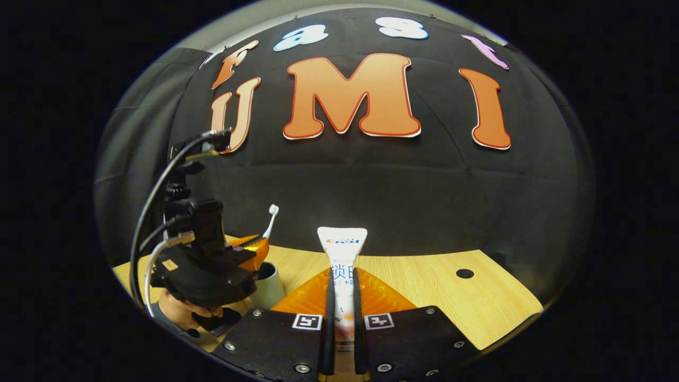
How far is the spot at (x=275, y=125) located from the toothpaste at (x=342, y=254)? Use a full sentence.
A straight line from the spot at (x=275, y=125) to the toothpaste at (x=342, y=254) would be 43.9 cm long.
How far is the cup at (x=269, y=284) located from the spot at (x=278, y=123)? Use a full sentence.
A straight line from the cup at (x=269, y=284) to the spot at (x=278, y=123) would be 43.8 cm long.
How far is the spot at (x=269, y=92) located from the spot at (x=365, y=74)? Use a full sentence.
A straight line from the spot at (x=269, y=92) to the spot at (x=365, y=74) would be 29.0 cm long.
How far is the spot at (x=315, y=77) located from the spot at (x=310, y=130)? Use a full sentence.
A straight line from the spot at (x=315, y=77) to the spot at (x=310, y=130) would be 18.6 cm long.
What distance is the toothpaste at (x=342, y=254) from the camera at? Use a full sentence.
The z-distance from the camera to the toothpaste at (x=342, y=254) is 14.4 cm.
